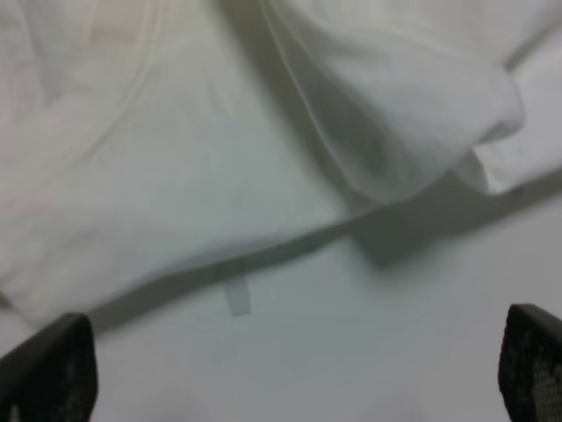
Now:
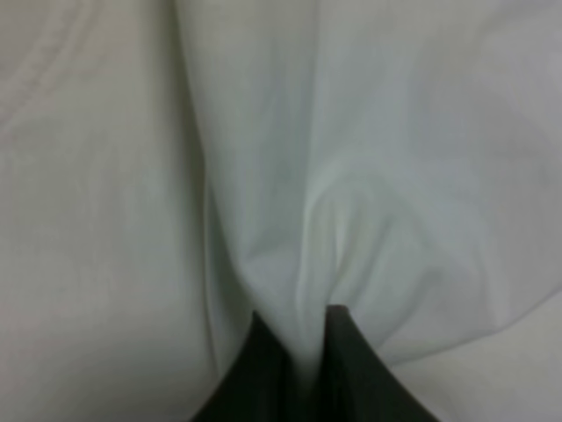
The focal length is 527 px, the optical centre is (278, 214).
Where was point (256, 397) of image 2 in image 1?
on the gripper
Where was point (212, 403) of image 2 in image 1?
on the gripper
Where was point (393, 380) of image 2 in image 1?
on the gripper
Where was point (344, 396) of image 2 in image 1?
on the gripper
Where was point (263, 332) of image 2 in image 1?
on the gripper
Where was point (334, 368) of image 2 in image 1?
on the gripper
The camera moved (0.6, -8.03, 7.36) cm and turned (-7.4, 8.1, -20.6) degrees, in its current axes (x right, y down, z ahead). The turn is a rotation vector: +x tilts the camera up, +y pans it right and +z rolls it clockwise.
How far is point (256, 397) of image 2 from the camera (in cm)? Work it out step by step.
Match in image 1: it moves with the camera, so can't triangulate
Depth by eye ≈ 8.4 cm
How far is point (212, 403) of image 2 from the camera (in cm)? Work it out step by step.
Match in image 1: it moves with the camera, so can't triangulate
Depth by eye ≈ 8.2 cm
